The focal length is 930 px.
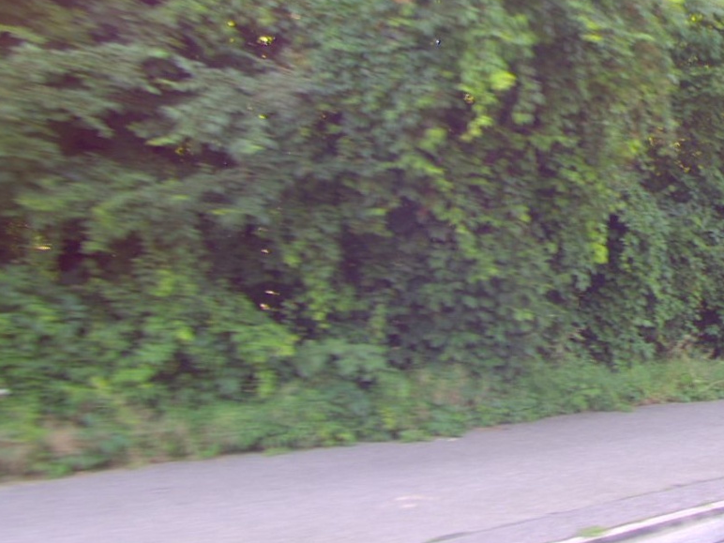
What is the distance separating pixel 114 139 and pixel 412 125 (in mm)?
3046

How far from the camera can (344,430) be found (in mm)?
7844

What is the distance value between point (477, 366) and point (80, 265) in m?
4.13

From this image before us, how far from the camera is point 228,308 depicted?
9.30 meters

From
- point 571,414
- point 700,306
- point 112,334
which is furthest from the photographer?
point 700,306

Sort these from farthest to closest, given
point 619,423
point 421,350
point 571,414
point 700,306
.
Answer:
point 700,306 > point 421,350 > point 571,414 > point 619,423

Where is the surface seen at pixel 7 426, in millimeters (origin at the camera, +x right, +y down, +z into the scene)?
(-2436, 1041, 6864)

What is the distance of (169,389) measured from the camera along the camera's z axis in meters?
8.07

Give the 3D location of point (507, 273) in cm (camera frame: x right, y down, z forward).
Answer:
(150, 2, 944)

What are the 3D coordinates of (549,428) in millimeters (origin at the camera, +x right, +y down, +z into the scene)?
(1701, 1371, 8302)

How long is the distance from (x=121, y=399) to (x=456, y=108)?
13.9ft

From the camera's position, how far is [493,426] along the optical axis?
8.51m

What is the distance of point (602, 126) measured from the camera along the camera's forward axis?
9.83 metres

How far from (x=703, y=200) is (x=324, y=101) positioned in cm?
710

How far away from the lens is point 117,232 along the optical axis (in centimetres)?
812

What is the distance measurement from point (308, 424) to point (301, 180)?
2.27 metres

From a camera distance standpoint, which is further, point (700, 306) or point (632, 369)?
point (700, 306)

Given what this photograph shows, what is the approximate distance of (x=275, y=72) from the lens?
28.3ft

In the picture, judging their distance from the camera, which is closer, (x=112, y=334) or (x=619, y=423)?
(x=112, y=334)

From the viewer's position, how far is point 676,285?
12490mm

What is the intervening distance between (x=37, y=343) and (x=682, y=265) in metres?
8.56

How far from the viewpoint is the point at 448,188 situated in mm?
8977

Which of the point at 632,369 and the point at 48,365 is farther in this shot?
the point at 632,369
